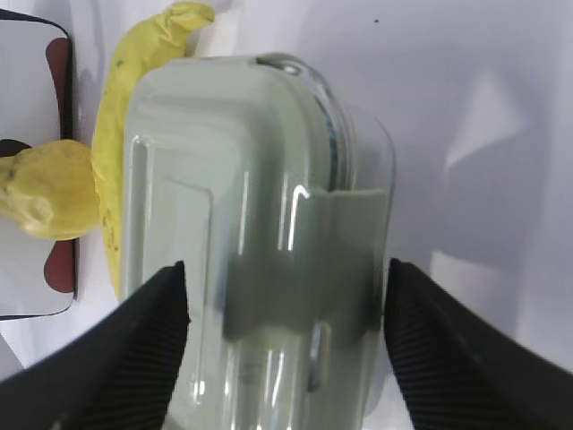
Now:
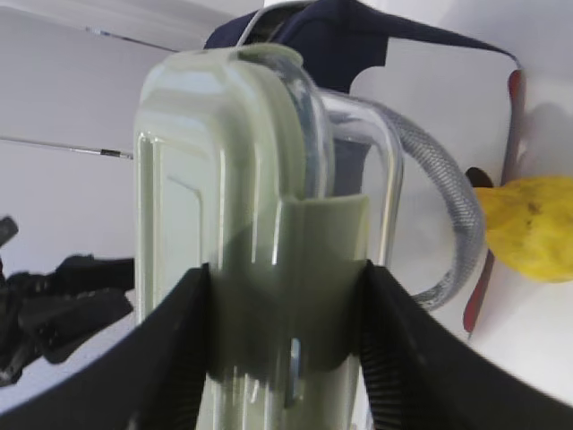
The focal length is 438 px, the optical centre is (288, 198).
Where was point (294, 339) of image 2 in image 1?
moved
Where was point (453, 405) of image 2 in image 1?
on the gripper
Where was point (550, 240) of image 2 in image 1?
[25, 202]
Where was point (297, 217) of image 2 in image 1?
moved
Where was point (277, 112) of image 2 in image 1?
moved
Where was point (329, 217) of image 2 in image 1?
moved
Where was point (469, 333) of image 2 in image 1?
[72, 295]
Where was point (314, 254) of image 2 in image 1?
moved
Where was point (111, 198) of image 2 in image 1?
out of view
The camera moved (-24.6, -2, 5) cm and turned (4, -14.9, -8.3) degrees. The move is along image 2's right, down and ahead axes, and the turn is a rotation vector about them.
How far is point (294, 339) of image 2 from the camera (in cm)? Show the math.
Same point in image 1: it moved, so can't triangulate
Depth: about 10.2 cm
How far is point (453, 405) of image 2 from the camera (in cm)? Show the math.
Same point in image 1: it moves with the camera, so can't triangulate
Depth: about 6.0 cm
